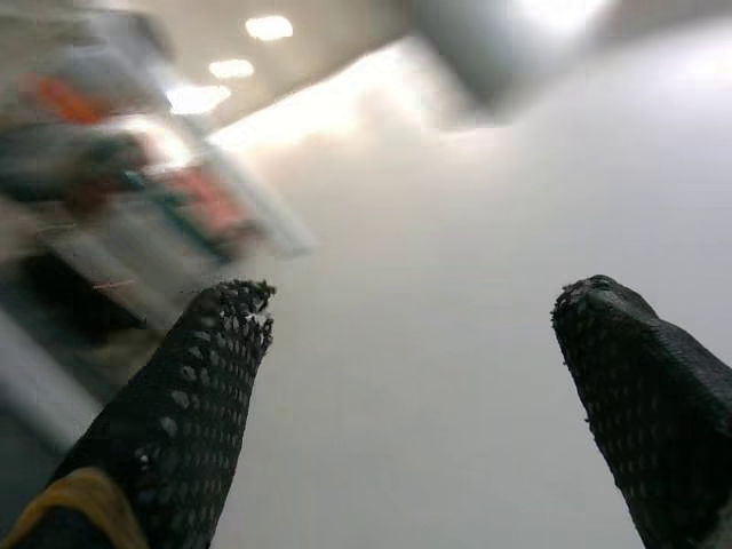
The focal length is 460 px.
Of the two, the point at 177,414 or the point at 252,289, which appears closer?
the point at 177,414

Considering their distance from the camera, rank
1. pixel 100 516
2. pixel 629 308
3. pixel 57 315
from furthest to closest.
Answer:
1. pixel 57 315
2. pixel 629 308
3. pixel 100 516

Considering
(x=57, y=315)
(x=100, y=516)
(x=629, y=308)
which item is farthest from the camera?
(x=57, y=315)

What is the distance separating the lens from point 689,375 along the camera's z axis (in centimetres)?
6.3

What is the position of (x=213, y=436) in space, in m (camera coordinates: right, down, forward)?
(-0.023, 0.025, 0.070)

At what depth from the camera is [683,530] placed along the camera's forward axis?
6.2 cm

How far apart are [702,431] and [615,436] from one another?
0.060ft

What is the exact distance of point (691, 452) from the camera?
0.198ft

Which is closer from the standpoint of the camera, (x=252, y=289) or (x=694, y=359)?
(x=694, y=359)

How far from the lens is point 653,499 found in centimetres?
6.7

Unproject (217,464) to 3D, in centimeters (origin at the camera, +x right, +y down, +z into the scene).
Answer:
(-2.2, 3.0, 7.0)

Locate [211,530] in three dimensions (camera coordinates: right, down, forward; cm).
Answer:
(-2.3, 3.8, 6.8)

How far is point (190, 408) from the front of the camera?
0.065 meters

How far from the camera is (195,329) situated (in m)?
0.077

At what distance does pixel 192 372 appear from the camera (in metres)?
0.069

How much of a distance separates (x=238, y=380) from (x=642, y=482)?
66 millimetres

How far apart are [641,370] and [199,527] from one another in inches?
2.70

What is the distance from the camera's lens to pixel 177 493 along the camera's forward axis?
6.2cm

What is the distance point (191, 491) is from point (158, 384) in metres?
0.015

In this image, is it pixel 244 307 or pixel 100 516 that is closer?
pixel 100 516

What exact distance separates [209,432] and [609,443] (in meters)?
0.065

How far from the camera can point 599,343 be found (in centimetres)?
8.1
